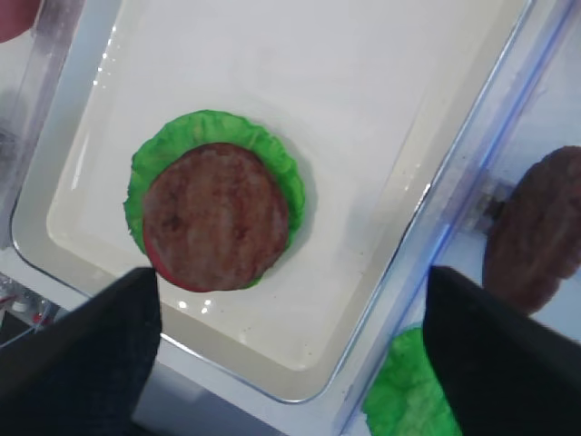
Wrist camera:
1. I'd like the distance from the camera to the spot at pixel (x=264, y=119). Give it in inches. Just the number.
11.9
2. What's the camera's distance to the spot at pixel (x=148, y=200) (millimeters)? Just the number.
284
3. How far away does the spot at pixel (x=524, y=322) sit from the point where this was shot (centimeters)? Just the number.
8.9
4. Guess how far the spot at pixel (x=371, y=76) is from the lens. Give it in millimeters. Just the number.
284
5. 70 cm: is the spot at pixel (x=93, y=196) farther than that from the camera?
no
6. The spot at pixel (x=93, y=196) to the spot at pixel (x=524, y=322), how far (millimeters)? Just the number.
319
